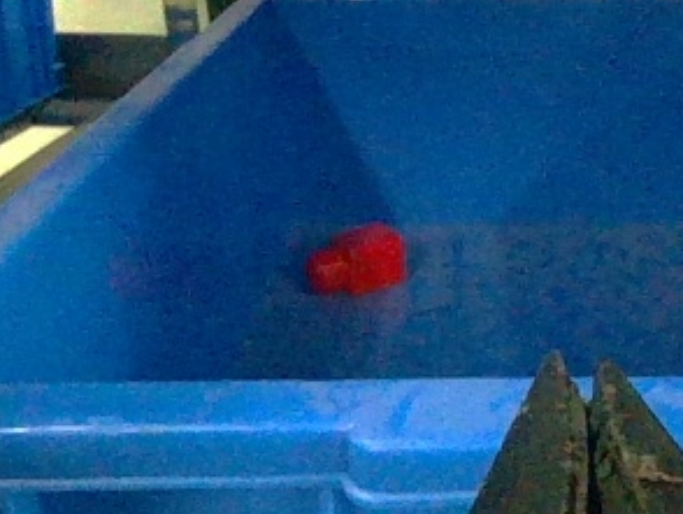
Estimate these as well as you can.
- Which of the point at x=286, y=24 or the point at x=609, y=498 is the shorter distance from the camera?
- the point at x=609, y=498
- Check: the point at x=128, y=473 nearer than 48 cm to camera? Answer yes or no.
- yes
- Tell me how far into the scene the point at x=426, y=303 sits, measured from the camera.
- 58.0 cm
- ok so the point at x=275, y=475 and the point at x=554, y=245, which one is further away from the camera in this shot
- the point at x=554, y=245
